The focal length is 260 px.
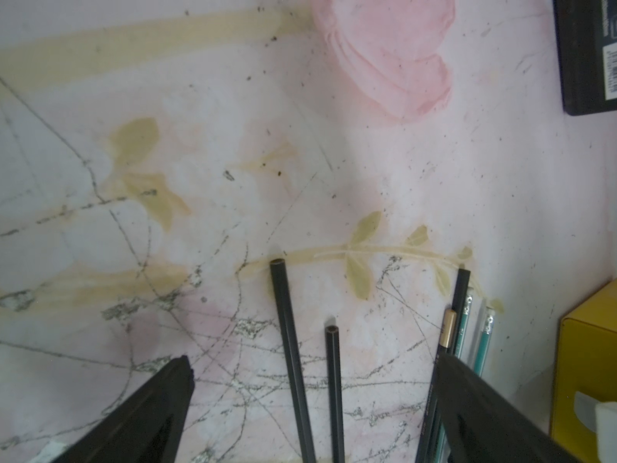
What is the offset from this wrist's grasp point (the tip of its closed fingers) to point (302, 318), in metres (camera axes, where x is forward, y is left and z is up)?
(0.040, 0.005, 0.006)

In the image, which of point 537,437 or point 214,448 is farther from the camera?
point 214,448

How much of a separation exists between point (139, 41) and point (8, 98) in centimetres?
4.1

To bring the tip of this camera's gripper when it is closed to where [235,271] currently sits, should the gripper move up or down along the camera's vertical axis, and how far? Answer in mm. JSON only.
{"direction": "up", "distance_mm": 32}

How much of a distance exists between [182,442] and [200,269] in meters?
0.07

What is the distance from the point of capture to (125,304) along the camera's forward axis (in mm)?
99

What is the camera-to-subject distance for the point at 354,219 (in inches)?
5.69

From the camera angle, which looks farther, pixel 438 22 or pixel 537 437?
pixel 438 22

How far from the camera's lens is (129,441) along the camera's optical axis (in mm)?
68

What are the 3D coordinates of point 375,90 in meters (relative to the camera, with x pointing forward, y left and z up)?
(0.141, -0.037, 0.073)

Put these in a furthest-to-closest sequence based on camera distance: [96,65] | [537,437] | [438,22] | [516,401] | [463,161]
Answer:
1. [516,401]
2. [463,161]
3. [438,22]
4. [96,65]
5. [537,437]

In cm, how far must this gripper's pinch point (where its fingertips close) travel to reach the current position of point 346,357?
6.4

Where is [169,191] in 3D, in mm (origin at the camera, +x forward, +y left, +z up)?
(101, 54, 15)

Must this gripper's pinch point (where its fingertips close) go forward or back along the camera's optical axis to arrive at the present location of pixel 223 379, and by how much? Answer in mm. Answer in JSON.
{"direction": "forward", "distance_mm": 24}

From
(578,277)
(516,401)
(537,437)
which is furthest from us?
(578,277)

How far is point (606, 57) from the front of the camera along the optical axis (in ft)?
0.67

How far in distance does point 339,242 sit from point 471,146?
0.426ft

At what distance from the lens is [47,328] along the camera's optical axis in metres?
0.09

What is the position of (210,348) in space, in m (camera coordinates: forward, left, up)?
(0.116, 0.043, -0.048)

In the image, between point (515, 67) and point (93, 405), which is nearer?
point (93, 405)

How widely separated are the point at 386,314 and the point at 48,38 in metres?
0.19

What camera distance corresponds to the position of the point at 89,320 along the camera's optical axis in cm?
9.5

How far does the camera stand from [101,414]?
0.328ft

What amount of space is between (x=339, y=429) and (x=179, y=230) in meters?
0.14

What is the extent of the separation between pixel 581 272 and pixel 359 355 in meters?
0.36

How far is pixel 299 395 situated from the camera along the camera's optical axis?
13.5 centimetres

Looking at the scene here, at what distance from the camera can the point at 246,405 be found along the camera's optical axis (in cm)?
12.7
